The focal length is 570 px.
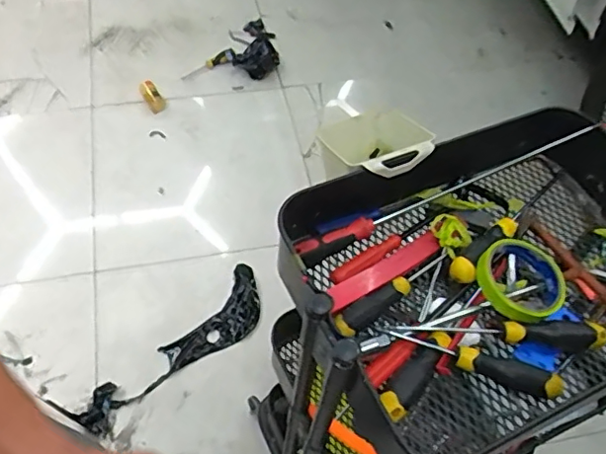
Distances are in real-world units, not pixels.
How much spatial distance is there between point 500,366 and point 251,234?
1.229 metres

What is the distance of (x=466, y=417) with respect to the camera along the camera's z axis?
56.5cm

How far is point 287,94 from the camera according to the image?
1831 millimetres

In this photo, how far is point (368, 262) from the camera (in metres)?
0.623

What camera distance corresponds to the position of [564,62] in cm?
181.3

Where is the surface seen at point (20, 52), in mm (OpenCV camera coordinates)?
(-954, -589, 1889)

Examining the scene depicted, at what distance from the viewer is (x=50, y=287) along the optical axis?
1345mm

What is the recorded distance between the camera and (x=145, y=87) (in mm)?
1849

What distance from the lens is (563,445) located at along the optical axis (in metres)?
1.274

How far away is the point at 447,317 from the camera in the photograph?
1.942ft

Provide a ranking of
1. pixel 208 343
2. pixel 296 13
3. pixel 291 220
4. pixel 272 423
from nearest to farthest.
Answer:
pixel 291 220 → pixel 272 423 → pixel 208 343 → pixel 296 13

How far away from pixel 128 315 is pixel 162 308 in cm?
8.4

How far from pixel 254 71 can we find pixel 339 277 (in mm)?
1409

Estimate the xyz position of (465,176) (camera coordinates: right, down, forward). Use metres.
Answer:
(0.197, -0.062, 0.703)

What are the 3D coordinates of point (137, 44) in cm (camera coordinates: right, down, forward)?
(-60.1, -66.3, 205.4)

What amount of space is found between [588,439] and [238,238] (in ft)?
3.474

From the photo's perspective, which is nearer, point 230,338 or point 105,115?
point 230,338

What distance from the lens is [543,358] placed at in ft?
1.950

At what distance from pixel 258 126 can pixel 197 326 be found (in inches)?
28.23

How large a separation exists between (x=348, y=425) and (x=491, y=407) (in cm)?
28.2

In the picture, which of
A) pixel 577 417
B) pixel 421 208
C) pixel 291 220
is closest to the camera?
pixel 291 220

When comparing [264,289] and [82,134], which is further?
[82,134]

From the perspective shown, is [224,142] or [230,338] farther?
[224,142]
